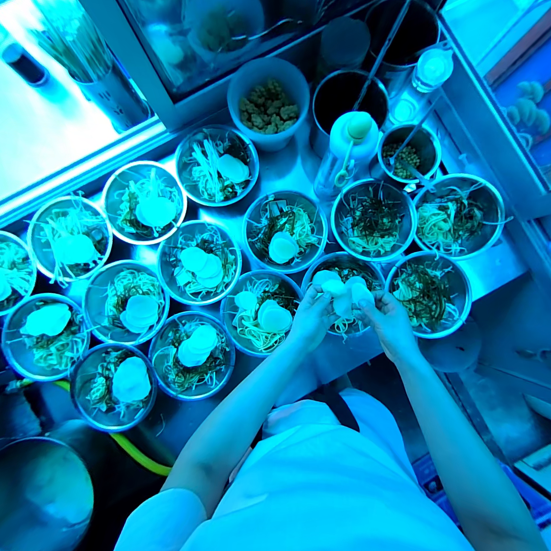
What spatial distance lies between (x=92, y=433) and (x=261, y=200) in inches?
25.63

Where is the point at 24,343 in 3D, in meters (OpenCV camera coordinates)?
(-0.580, 0.158, 0.566)

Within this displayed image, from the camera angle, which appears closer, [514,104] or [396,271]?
[396,271]

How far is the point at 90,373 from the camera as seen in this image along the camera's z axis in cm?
58.5

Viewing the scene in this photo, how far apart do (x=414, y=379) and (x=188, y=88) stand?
0.68 meters

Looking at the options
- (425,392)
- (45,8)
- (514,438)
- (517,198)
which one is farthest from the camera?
(514,438)

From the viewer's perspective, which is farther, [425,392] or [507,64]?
[507,64]

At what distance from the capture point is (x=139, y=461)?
578 millimetres

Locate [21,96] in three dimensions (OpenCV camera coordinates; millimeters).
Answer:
(-713, -503, 688)

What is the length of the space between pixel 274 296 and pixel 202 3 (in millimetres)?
657

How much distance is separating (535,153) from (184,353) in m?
1.91

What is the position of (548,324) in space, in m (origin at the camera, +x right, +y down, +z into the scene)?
(0.763, 0.137, 0.686)

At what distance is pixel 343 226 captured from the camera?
1.922 ft

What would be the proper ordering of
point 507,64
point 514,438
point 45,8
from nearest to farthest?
point 45,8 → point 507,64 → point 514,438

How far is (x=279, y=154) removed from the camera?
60.4 cm

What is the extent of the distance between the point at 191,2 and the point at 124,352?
77.9cm

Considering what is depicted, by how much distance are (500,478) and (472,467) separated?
0.03 meters

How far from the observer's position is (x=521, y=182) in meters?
0.54

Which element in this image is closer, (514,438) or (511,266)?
(511,266)

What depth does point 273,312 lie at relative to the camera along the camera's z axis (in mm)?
552

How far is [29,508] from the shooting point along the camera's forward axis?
0.53 m

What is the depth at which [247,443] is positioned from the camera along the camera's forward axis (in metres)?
0.34

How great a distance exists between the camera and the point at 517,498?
0.29 metres
